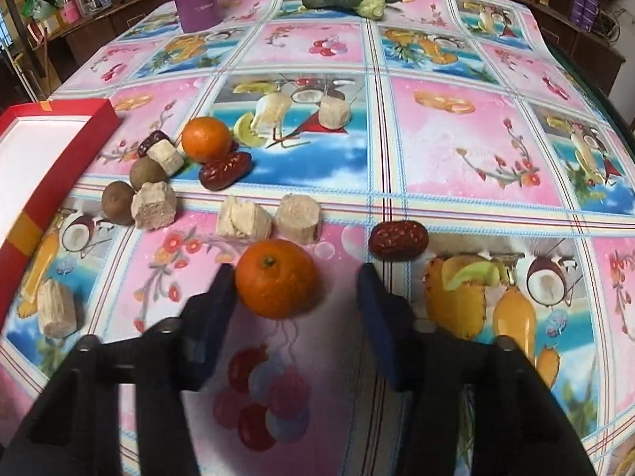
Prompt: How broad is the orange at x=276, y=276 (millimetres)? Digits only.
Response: 31

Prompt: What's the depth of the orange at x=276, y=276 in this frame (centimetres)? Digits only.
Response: 10.0

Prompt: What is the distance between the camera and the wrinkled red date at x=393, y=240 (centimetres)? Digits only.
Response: 11.9

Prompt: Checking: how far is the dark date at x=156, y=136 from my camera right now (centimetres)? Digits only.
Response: 18.1

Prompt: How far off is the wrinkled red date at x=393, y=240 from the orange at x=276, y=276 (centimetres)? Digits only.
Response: 5.3

